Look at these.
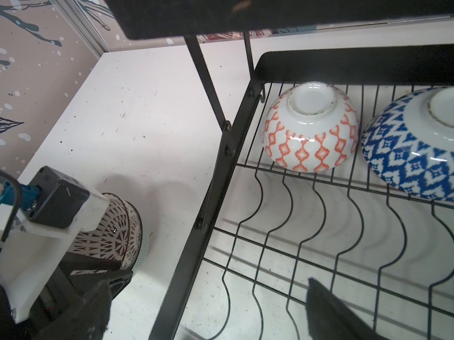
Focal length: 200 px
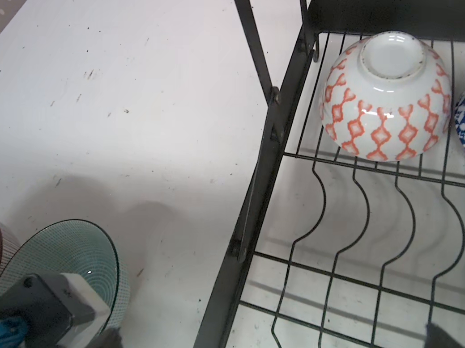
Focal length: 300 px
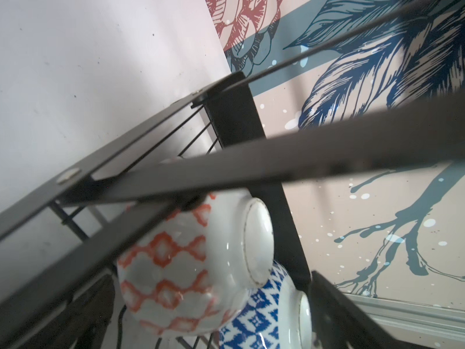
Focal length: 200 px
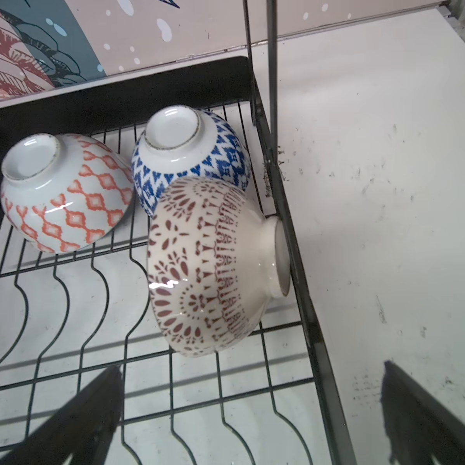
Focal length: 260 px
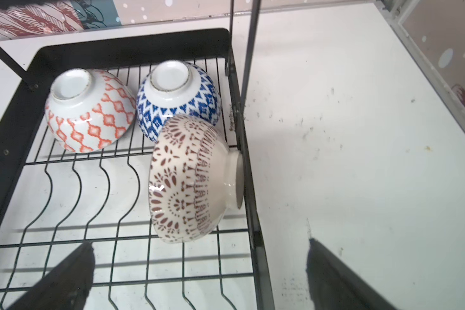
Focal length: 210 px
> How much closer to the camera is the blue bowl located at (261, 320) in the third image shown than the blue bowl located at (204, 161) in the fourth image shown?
6.4 centimetres.
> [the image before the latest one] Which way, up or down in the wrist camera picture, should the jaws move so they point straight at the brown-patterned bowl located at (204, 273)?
Up.
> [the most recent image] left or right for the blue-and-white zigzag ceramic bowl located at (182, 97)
Left.
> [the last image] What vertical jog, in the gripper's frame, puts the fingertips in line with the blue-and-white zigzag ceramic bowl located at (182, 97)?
Up: 1.2 centimetres.
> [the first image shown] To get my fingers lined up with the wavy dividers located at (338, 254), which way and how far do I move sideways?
Right: 13.3 centimetres.
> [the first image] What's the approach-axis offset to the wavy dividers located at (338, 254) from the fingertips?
9.1 centimetres.
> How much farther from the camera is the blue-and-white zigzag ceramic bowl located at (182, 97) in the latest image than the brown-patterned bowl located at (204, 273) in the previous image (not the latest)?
10.9 centimetres.
